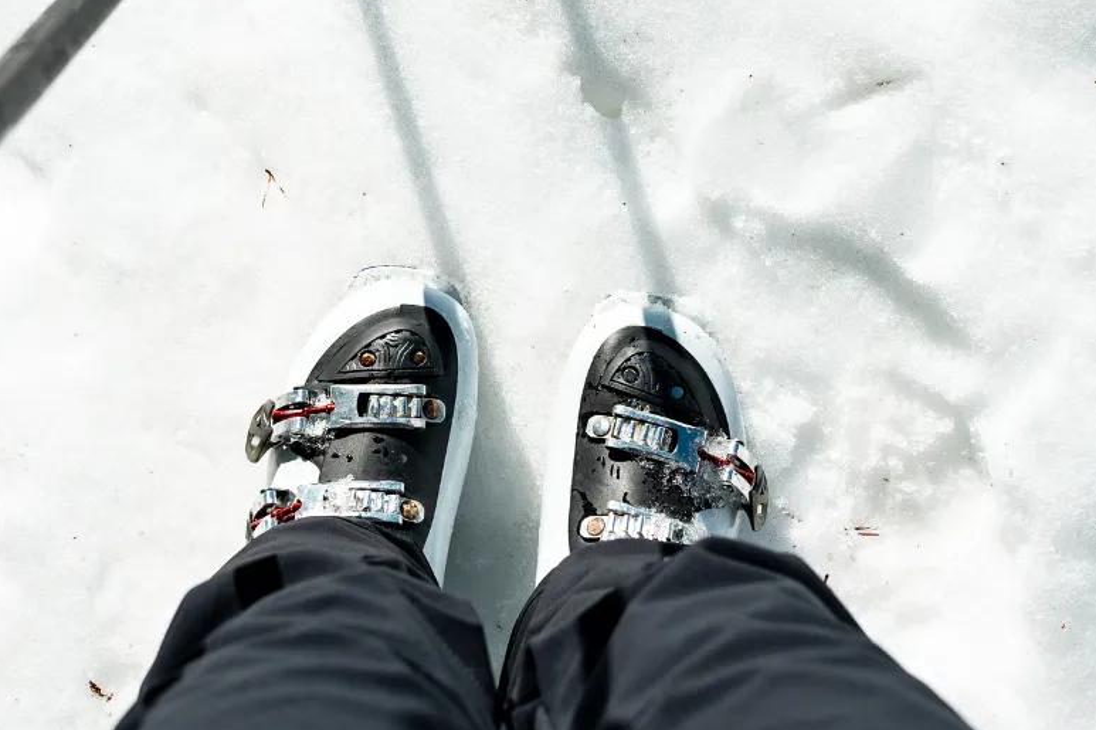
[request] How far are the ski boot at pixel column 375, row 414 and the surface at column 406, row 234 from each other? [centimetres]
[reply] Approximately 12.5 centimetres.
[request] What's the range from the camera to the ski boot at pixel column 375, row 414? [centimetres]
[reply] Somewhere near 98.8 centimetres.
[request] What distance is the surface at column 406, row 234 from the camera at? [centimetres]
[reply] The depth is 103.5 centimetres.
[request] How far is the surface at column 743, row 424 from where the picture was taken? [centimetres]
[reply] Somewhere near 100.9 centimetres.
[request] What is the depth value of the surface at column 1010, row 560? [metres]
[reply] Looks like 0.971 metres.
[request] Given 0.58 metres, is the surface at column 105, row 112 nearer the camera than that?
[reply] no
